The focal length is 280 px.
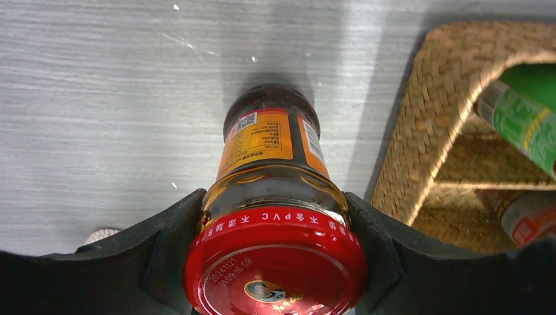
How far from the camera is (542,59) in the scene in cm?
12.7

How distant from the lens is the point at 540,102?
14.5 cm

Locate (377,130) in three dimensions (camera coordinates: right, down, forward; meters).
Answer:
(0.079, -0.023, 0.224)

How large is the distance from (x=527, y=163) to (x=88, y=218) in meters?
0.38

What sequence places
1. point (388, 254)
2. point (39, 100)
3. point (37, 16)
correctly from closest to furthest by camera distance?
1. point (388, 254)
2. point (37, 16)
3. point (39, 100)

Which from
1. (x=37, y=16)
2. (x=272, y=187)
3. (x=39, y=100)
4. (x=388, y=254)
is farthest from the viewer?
(x=39, y=100)

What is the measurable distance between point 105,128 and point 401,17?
0.23 metres

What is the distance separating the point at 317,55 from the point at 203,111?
3.64 inches

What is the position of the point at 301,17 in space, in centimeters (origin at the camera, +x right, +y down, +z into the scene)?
(1.5, -8.8, 17.5)

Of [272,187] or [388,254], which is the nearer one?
[388,254]

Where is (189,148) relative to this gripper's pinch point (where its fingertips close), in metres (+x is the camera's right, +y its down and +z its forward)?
(-0.071, -0.027, 0.085)

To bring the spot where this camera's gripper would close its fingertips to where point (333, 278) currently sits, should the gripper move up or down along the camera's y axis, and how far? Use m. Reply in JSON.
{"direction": "down", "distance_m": 0.019}

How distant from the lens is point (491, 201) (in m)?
0.24

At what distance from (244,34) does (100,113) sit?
0.416ft

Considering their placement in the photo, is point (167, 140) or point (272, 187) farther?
point (167, 140)

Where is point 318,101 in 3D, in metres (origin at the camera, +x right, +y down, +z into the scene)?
(0.030, -0.043, 0.209)

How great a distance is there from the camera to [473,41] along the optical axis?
149 millimetres

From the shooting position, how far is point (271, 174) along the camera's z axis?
0.10m

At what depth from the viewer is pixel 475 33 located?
0.15 m

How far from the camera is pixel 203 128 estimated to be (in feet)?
0.73

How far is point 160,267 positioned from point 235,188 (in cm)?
3.5

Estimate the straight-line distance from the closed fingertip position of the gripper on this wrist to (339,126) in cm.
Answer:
9.8

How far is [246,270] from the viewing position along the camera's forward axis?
86 mm

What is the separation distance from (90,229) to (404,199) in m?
0.31

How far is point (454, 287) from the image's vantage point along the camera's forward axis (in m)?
0.05

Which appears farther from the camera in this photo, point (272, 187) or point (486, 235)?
point (486, 235)

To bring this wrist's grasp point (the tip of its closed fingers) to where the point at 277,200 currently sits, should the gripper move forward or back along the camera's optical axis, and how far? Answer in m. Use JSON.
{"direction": "back", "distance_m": 0.058}
